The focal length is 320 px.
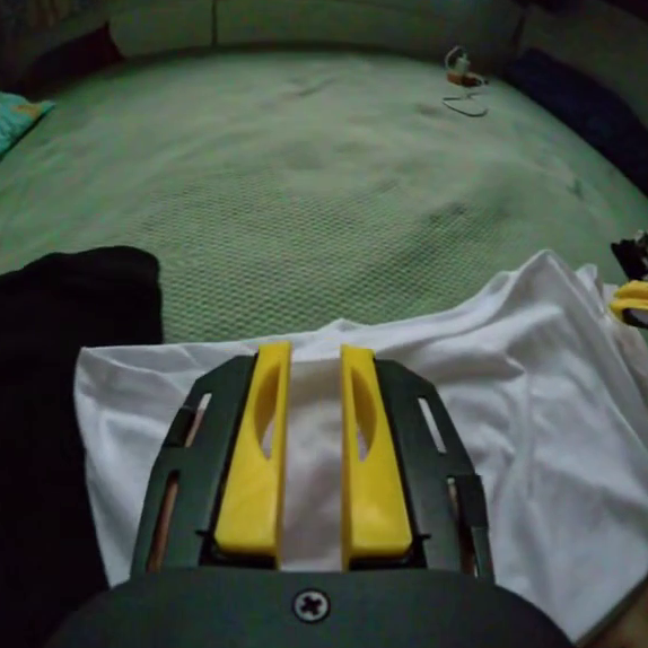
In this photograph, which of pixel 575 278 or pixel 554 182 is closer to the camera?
pixel 575 278

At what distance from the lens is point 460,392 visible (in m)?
0.268

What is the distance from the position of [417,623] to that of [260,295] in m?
0.302

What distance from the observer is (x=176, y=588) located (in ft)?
0.134

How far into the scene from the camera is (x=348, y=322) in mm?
296

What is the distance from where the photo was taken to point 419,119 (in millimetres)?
662

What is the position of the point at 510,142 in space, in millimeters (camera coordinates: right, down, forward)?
(481, -485, 681)

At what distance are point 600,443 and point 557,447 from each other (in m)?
0.063

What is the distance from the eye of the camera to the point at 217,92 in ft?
2.167

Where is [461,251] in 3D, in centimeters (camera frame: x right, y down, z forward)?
(18.1, -10.0, 39.7)

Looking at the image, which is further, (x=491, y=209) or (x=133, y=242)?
(x=491, y=209)

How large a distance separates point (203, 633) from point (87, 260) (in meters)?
0.271

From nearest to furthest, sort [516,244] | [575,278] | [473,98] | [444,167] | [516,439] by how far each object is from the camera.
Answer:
1. [516,439]
2. [575,278]
3. [516,244]
4. [444,167]
5. [473,98]

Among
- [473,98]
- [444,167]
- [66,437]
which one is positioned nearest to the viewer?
[66,437]

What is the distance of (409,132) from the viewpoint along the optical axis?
598mm

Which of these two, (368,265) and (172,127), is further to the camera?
(172,127)

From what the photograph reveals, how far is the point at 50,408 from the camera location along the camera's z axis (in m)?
0.155

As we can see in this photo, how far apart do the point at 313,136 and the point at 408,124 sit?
0.824 ft

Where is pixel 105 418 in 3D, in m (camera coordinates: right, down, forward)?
(-0.140, 0.056, 0.167)

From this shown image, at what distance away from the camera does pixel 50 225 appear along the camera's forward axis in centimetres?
37.3

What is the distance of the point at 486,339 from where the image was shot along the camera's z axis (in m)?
0.289

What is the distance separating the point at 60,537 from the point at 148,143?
24.25 inches

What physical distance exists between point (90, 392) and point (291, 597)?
0.194m
